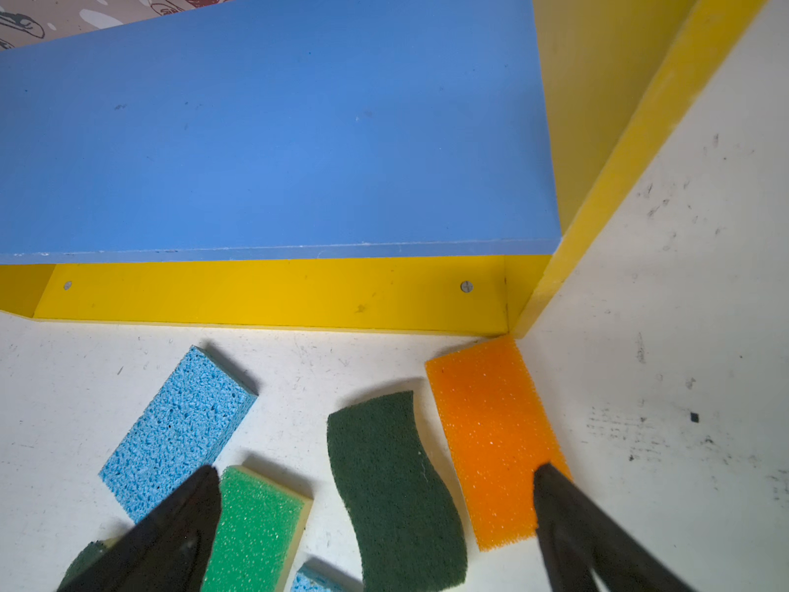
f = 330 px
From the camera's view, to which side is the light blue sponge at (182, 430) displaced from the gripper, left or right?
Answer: Left
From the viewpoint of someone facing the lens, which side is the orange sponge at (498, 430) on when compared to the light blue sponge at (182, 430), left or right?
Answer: Left
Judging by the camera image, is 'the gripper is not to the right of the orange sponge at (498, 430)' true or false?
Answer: True
